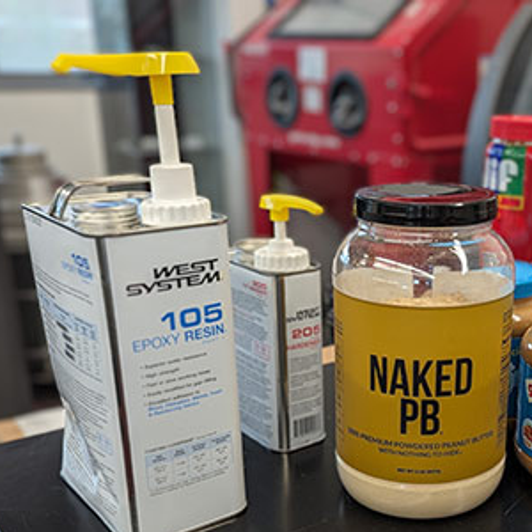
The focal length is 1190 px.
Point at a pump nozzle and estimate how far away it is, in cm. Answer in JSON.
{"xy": [169, 165], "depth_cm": 80.0}
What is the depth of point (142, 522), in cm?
83.0
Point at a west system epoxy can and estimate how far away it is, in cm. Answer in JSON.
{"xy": [140, 334], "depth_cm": 78.5}
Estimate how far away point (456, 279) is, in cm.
85.5
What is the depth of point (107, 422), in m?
0.81
